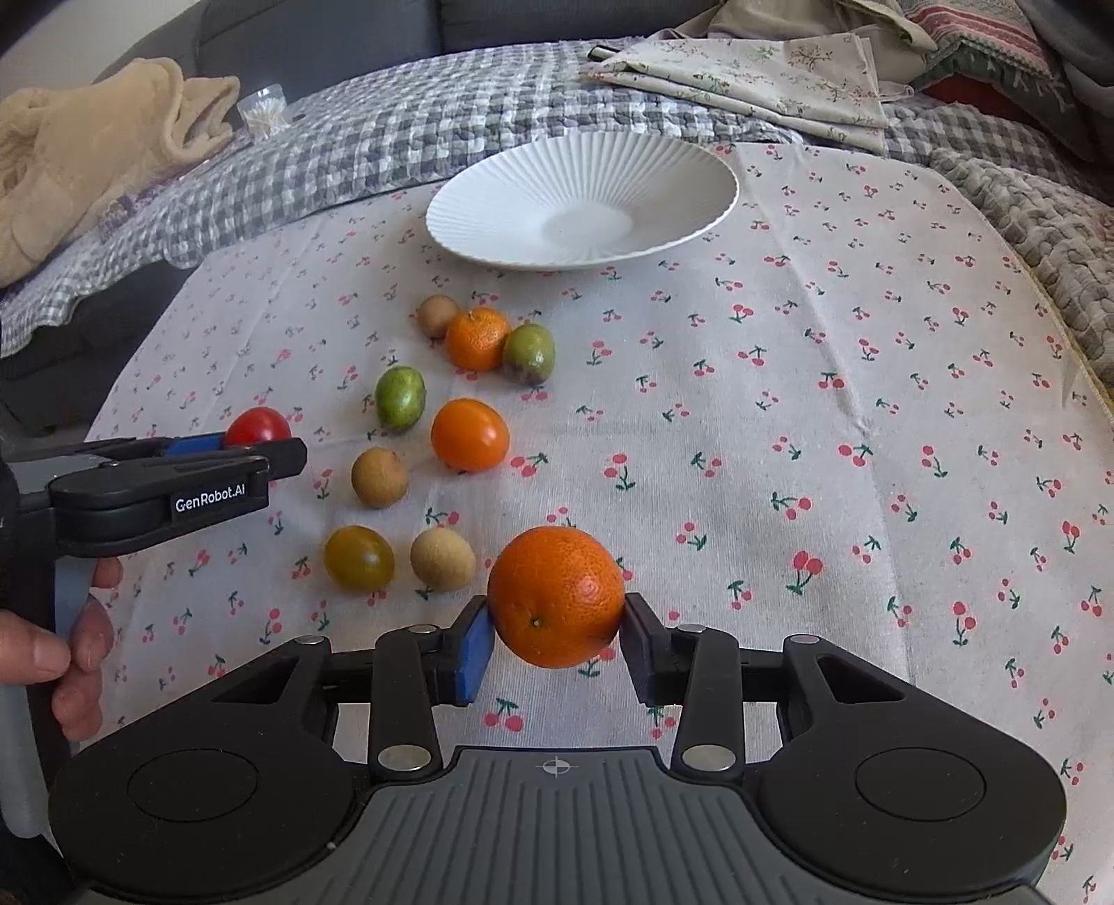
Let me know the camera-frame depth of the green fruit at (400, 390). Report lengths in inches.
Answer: 10.0 in.
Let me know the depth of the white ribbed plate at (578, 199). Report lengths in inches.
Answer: 14.3 in.
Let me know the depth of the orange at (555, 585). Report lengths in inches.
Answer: 4.7 in.
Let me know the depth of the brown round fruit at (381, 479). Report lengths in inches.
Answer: 9.1 in.
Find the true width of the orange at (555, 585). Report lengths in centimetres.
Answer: 3.4 cm.
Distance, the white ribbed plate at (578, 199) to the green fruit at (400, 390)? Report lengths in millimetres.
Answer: 227 mm.
